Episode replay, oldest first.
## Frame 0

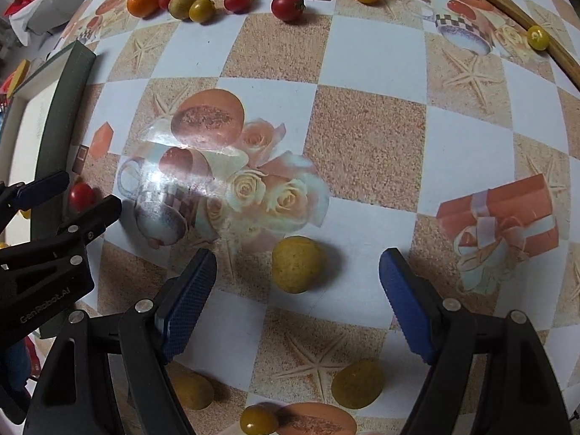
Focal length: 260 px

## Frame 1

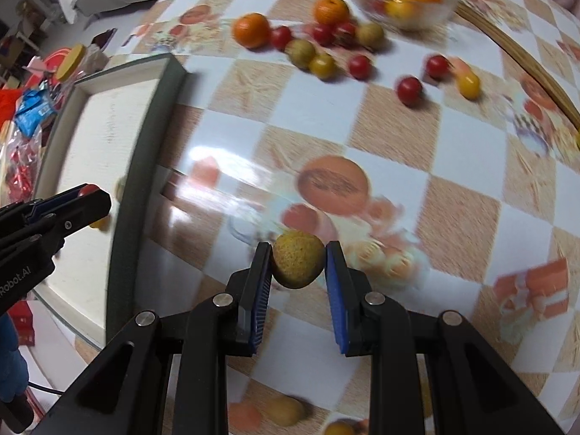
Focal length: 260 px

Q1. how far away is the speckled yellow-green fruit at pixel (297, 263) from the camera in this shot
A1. I'd say 10.5 cm.

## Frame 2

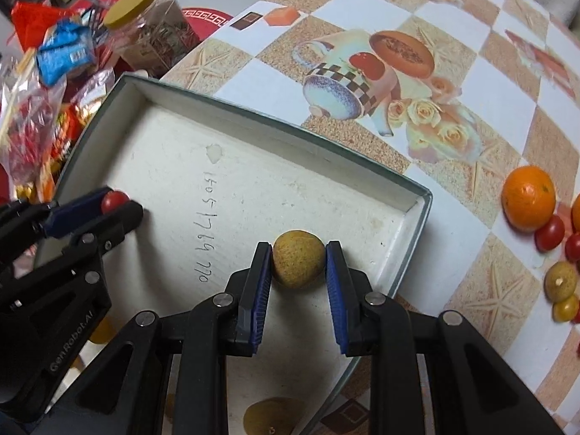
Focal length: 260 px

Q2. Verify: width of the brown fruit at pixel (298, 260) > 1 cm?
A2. Yes.

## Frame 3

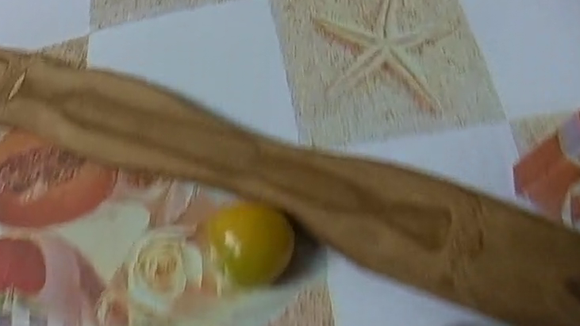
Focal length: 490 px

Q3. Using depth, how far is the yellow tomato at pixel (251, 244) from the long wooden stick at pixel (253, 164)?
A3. The distance is about 2.5 cm.

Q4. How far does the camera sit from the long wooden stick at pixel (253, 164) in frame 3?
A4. Somewhere near 13.0 cm.

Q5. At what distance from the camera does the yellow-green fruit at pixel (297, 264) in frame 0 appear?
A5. 10.8 cm or so.

